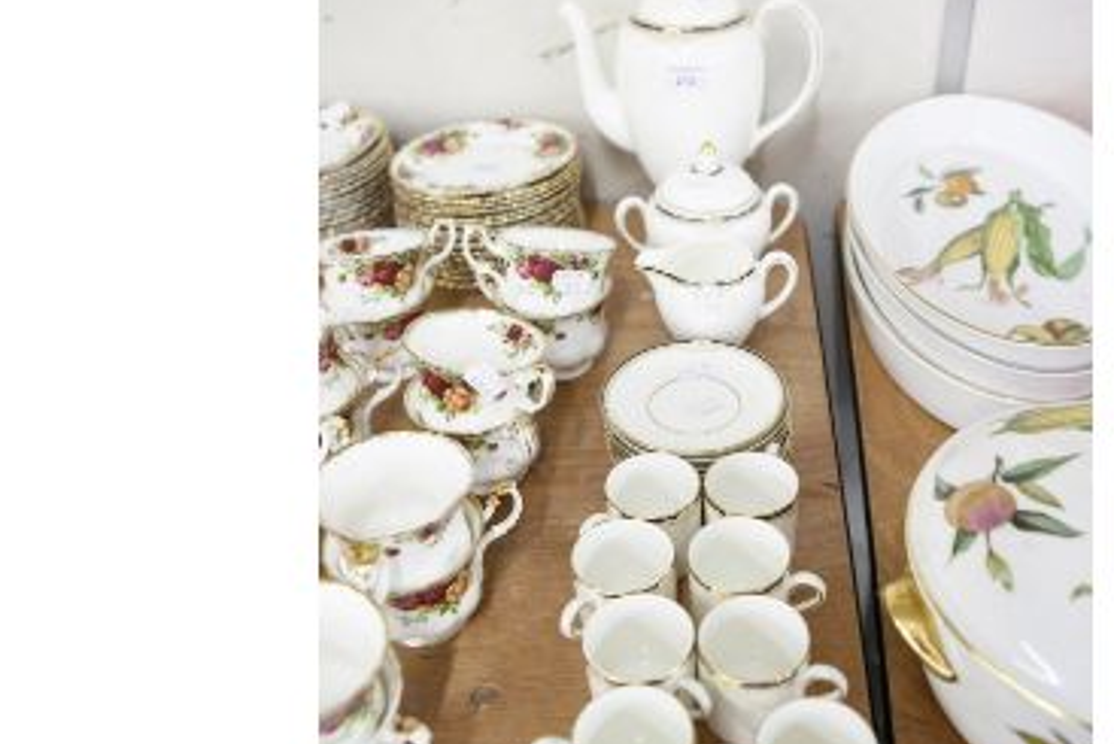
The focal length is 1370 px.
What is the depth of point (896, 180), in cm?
101.7
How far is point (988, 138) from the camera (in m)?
1.052
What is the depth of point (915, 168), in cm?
102.6
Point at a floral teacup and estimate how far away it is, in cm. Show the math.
Pixel: (393, 505)
Edge pixels: (344, 578), (441, 438)
Size in pixels = √((441 − 344)² + (578 − 438)²) = 170 px
Physical size ≈ 9.3 cm
Depth = focal length × physical size ÷ size in pixels = 1370 × 9.3 ÷ 170 = 74.9 cm
